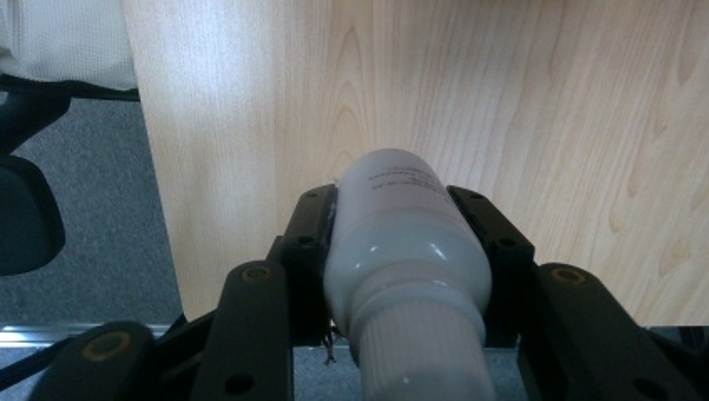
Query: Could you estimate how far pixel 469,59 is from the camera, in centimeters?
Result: It's roughly 22.2 centimeters from the lens.
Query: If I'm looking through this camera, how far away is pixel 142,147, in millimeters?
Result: Looks like 841 millimeters.
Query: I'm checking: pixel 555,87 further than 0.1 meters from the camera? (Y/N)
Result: Y
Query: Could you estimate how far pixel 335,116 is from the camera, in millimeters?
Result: It's 232 millimeters away.
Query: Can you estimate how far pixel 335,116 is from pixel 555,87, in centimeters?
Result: That's roughly 14.5 centimeters.
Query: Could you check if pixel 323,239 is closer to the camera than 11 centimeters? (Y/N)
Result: Y
